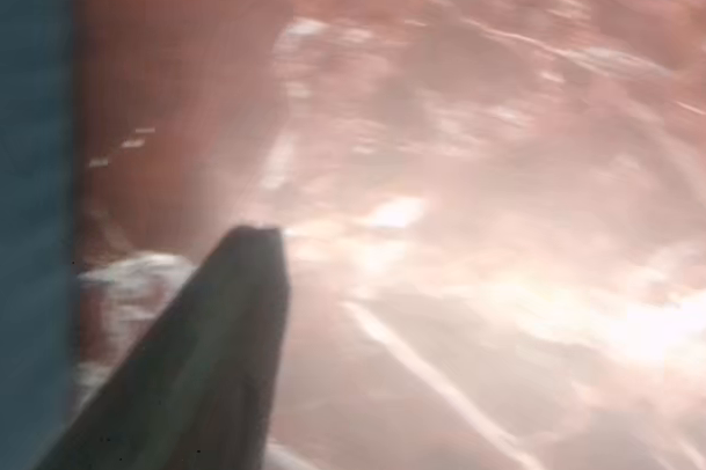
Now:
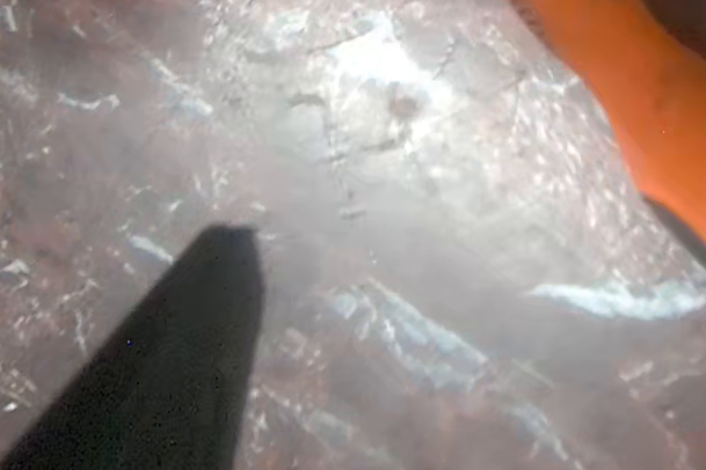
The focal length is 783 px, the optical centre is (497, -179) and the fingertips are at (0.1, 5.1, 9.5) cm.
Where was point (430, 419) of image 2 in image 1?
[671, 21]
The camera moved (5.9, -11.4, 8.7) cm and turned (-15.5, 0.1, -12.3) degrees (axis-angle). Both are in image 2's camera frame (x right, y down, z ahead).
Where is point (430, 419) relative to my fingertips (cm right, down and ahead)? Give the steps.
Same point in image 1: (671, 21)
Lens distortion: small
With the camera's turn undone = (671, 21) rotated by (15.5, -0.1, 12.3) degrees = (641, -163)
Shift in y = -163 - 419 = -582 px
Pixels from centre = -163 - (-179) = 16 px
Depth = (focal length × move down - pixels from centre × move ahead) / shift = (783 × (-11.4) - 16 × 8.7) / (-582) = (-8926.2 - 139.2) / (-582) = -9065.4 / (-582) = 15.6 cm
Right of the camera ≈ -1.3 cm
Down from the camera ≈ 11.2 cm
Offset = (right, down, depth) - fingertips = (-1.3, 11.2, 15.6) - (0.1, 5.1, 9.5) = (-1.4, 6.1, 6.1) cm
Between the fingers? no
